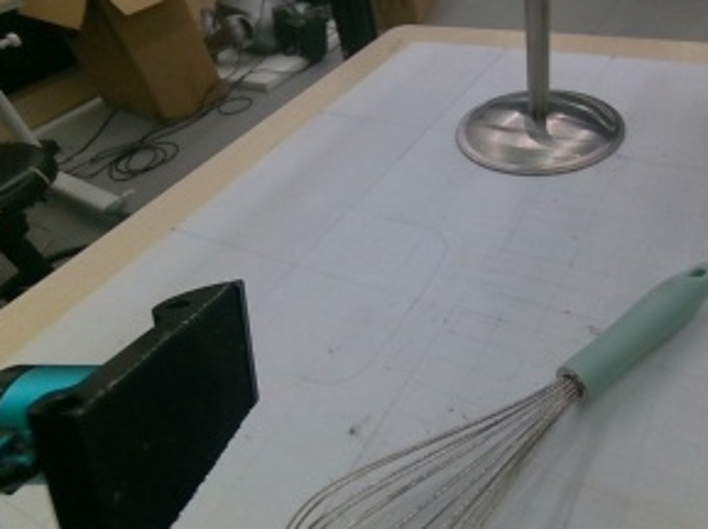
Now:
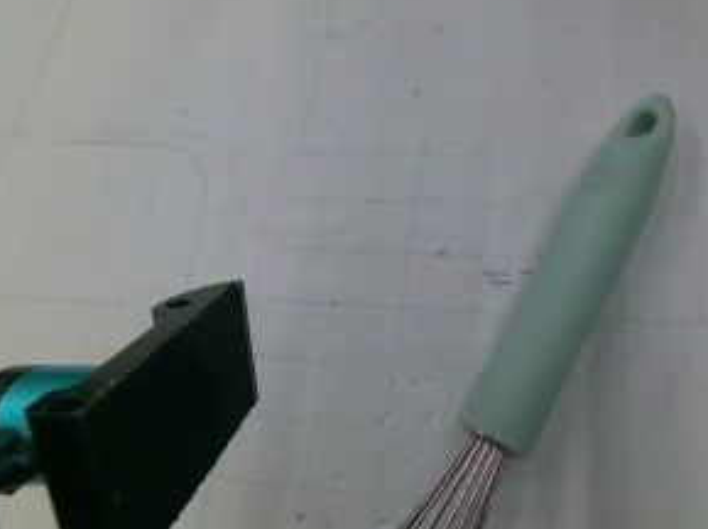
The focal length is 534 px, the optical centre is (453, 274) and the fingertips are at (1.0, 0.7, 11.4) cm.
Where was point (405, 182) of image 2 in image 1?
[556, 276]
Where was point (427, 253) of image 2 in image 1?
[558, 310]
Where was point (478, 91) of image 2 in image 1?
[609, 245]
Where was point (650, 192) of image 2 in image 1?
[692, 302]
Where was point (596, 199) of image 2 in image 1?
[662, 295]
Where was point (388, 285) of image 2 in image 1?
[532, 319]
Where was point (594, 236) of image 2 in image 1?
[654, 310]
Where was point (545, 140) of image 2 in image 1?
[641, 274]
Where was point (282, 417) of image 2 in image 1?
[454, 363]
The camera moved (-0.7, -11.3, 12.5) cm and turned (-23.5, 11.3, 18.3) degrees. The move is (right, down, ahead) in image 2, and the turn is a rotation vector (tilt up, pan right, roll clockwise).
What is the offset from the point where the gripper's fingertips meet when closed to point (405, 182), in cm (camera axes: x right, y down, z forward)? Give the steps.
In image 1: (556, 276)
Lens distortion: small
Without the rotation = (556, 276) rotated by (23.5, -11.3, -18.3) degrees = (412, 31)
Parallax in y = 31 − 182 = -151 px
Pixels from centre = 31 − 274 = -243 px
Depth = (focal length × move down − pixels from centre × move ahead) / parallax = (534 × (-11.3) − (-243) × 12.5) / (-151) = (-6034.2 − (-3037.5)) / (-151) = -2996.7 / (-151) = 19.8 cm
Right of the camera = (x − centre x) × depth / focal length = (405 − 453) × 19.8 / 534 = -1.8 cm
Down from the camera = (y − centre y) × depth / focal length = (182 − 274) × 19.8 / 534 = -3.4 cm
From the fingertips = (right, down, depth) − fingertips = (-1.8, -3.4, 19.8) − (1.0, 0.7, 11.4) = (-2.8, -4.1, 8.4) cm
Between the fingers? no
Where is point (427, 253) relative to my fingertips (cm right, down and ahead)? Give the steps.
In image 1: (558, 310)
Lens distortion: small
Without the rotation = (558, 310) rotated by (23.5, -11.3, -18.3) degrees = (425, 68)
Parallax in y = 68 − 253 = -185 px
Pixels from centre = 68 − 274 = -206 px
Depth = (focal length × move down − pixels from centre × move ahead) / parallax = (534 × (-11.3) − (-206) × 12.5) / (-185) = (-6034.2 − (-2575)) / (-185) = -3459.2 / (-185) = 18.7 cm
Right of the camera = (x − centre x) × depth / focal length = (427 − 453) × 18.7 / 534 = -0.9 cm
Down from the camera = (y − centre y) × depth / focal length = (253 − 274) × 18.7 / 534 = -0.7 cm
From the fingertips = (right, down, depth) − fingertips = (-0.9, -0.7, 18.7) − (1.0, 0.7, 11.4) = (-1.9, -1.4, 7.3) cm
Between the fingers? no
